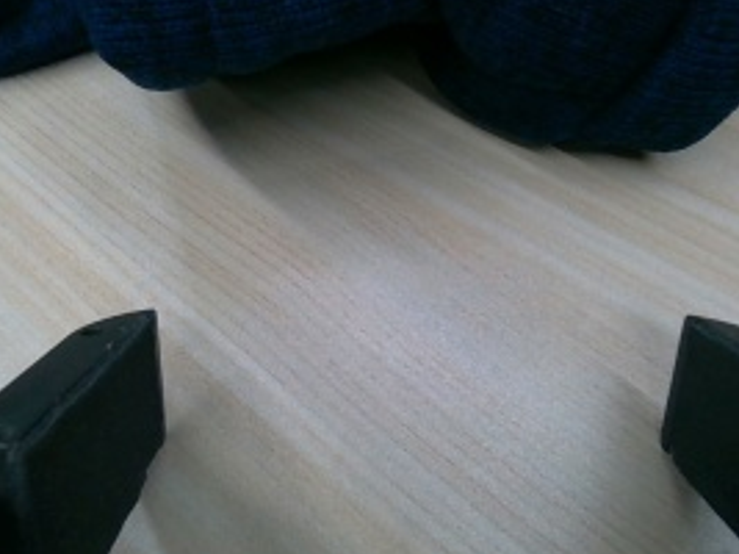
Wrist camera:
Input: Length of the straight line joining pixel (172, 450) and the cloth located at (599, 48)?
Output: 0.100 m
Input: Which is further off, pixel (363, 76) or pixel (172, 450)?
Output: pixel (363, 76)
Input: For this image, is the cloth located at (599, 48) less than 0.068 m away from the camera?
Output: no
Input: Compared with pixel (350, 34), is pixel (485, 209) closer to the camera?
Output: no
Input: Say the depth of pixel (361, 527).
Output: 0.095 m
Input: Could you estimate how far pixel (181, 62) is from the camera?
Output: 0.097 m
